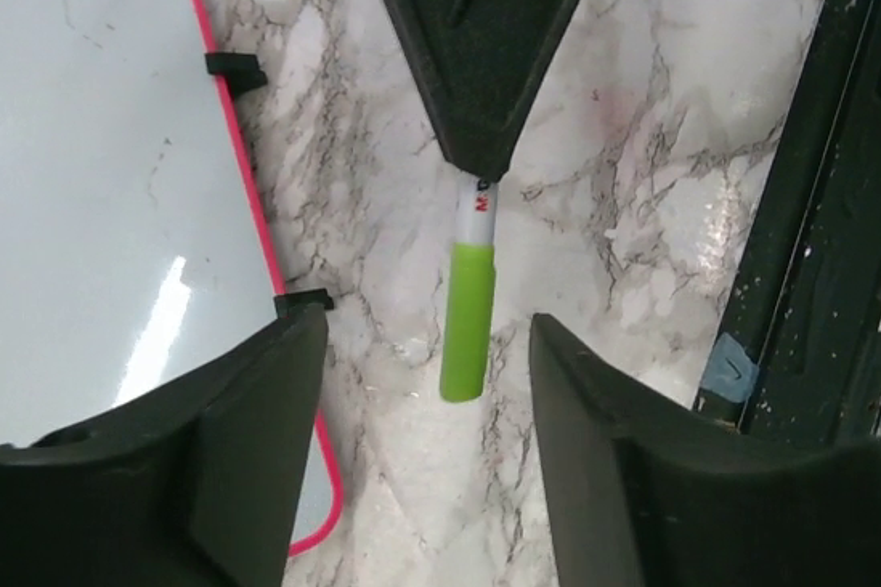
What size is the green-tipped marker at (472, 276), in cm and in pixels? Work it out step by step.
Actual size ≈ 5.7 cm
Endpoints: (461, 401), (481, 182)
Size in pixels = √((481 − 461)² + (401 − 182)²) = 220 px
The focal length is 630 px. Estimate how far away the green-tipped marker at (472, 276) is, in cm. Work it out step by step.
Depth = focal length × actual size / size in pixels = 630 × 5.7 / 220 = 16.3 cm
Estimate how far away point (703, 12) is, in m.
0.372
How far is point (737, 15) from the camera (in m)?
0.369
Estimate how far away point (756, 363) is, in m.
0.348
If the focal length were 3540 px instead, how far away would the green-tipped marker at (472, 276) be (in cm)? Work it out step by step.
Depth = focal length × actual size / size in pixels = 3540 × 5.7 / 220 = 91.7 cm
